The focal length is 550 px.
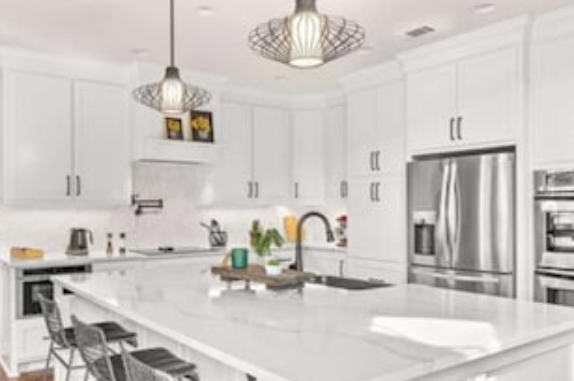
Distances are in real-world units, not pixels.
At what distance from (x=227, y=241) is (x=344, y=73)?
82.0 inches

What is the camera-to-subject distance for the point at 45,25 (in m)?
3.72

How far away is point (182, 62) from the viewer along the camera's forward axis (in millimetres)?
4738

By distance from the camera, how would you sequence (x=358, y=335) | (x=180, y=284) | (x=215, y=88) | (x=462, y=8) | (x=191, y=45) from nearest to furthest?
(x=358, y=335) < (x=180, y=284) < (x=462, y=8) < (x=191, y=45) < (x=215, y=88)

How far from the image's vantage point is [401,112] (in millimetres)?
4720

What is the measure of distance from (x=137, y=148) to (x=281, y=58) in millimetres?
2936

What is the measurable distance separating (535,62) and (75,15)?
3041 mm

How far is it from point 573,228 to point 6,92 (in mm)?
4199

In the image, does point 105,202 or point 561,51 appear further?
point 105,202

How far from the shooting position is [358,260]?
5.03 metres

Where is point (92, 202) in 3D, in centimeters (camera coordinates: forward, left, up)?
(473, 172, -11)

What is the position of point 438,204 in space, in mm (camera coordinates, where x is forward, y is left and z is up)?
(4214, -1139, -116)

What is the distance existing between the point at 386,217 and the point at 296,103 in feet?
5.95

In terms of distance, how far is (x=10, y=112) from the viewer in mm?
4246

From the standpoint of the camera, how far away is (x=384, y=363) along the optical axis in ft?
4.64

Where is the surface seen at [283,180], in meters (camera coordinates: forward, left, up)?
(5.86, 0.05, 0.10)

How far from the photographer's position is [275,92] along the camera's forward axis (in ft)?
19.1

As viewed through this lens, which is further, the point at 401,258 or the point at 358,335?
the point at 401,258

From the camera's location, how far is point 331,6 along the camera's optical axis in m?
3.52

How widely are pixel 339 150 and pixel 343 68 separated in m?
0.99

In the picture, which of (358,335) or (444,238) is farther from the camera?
(444,238)

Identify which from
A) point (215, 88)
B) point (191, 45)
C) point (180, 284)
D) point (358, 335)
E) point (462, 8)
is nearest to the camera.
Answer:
point (358, 335)

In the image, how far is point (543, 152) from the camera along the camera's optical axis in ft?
12.1
